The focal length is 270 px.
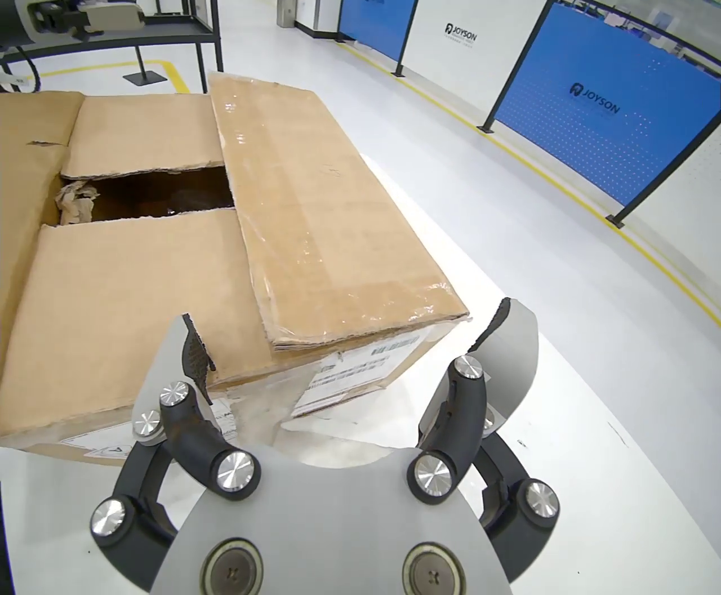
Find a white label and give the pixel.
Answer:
(360, 366)

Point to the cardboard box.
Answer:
[130,293]

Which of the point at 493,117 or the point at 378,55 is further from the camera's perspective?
the point at 378,55

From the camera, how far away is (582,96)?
190.2 cm

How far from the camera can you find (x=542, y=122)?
2199 mm

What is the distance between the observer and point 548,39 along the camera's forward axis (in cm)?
193.4

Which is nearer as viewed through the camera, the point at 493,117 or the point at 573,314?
the point at 573,314

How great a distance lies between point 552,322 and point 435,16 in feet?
10.870

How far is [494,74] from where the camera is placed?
237.3 centimetres

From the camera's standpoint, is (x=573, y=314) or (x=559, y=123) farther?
(x=559, y=123)

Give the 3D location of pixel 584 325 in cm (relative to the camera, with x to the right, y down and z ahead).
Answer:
(121.6, 16.2, 129.6)

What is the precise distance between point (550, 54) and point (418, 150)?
1407mm

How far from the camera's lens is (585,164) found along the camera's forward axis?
2043 millimetres

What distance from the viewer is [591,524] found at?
0.821 feet

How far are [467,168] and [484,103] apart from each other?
3.701 feet

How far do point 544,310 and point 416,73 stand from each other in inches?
124.72

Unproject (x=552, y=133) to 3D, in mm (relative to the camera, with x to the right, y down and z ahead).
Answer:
(1794, -1371, 2168)

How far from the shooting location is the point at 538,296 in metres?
1.364

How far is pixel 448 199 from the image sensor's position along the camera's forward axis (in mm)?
1735
